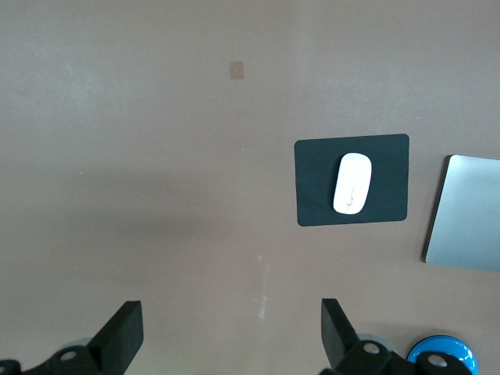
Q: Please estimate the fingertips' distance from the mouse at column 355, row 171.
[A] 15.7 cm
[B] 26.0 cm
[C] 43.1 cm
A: [C] 43.1 cm
